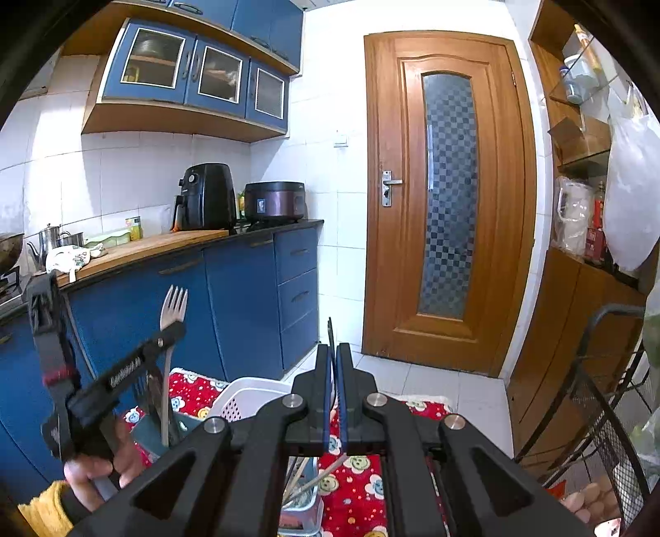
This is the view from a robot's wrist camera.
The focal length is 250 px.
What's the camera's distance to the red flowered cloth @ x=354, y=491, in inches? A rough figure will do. 10in
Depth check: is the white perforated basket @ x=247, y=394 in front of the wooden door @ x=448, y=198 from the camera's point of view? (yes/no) Yes
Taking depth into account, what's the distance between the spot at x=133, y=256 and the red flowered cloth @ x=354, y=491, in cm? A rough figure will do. 67cm
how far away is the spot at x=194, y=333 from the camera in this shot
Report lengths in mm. 731mm
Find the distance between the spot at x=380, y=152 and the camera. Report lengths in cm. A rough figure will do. 111cm
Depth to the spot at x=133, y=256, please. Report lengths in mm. 488mm
